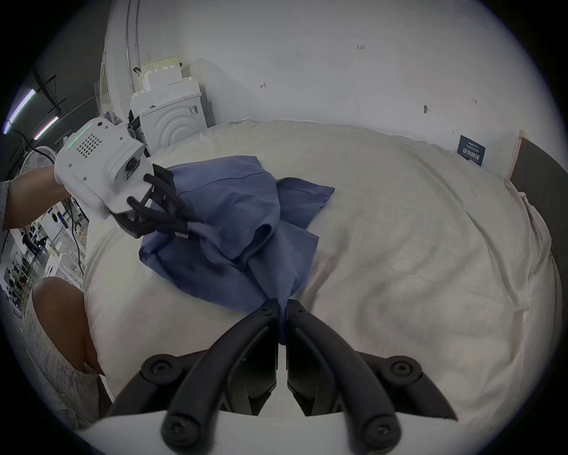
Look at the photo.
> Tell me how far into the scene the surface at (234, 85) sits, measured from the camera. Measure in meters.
I'd estimate 0.94 meters.
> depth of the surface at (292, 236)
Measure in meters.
About 0.18 meters.
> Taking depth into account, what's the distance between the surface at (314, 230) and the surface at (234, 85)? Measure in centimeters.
It's about 137 centimeters.
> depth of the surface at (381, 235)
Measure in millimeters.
Approximately 196 millimeters.
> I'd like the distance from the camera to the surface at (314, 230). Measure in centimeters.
It's roughly 22 centimeters from the lens.
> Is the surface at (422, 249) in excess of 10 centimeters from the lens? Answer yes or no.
Yes
